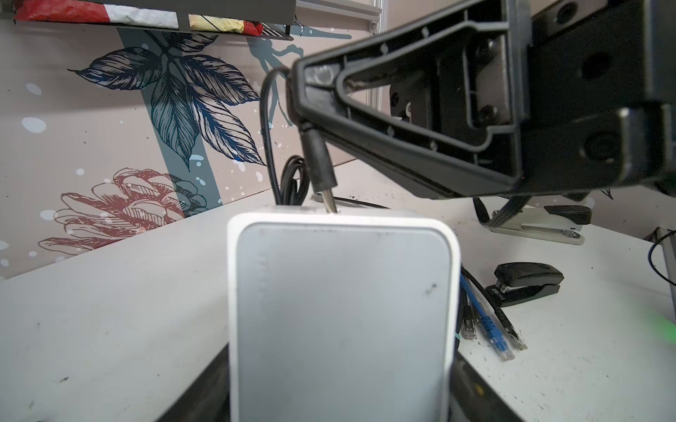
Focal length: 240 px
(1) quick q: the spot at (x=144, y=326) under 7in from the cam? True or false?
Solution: false
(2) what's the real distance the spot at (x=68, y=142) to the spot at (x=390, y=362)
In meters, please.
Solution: 0.602m
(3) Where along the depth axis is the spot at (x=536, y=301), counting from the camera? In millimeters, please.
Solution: 327mm
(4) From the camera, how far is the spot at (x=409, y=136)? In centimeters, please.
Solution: 8.0cm
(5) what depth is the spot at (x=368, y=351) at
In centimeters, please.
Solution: 7.1cm
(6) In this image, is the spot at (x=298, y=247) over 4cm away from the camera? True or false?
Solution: true
